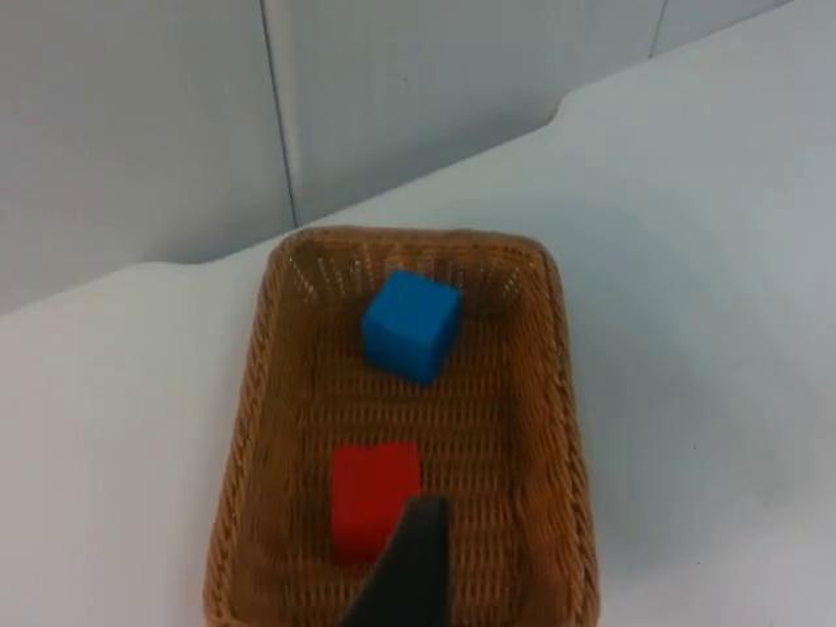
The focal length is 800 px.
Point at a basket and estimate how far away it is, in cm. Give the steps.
Position in the image: (250, 433)
Endpoints: (235, 427), (576, 427)
Size in pixels = 576 - 235 = 341 px
Physical size ≈ 19.4 cm
Distance from the camera = focal length · physical size / size in pixels = 800 · 19.4 / 341 = 45.5 cm
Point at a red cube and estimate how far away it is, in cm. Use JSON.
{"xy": [375, 497], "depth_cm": 43.0}
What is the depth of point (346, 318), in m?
0.57
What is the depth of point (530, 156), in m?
0.71
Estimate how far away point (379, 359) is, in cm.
53.9
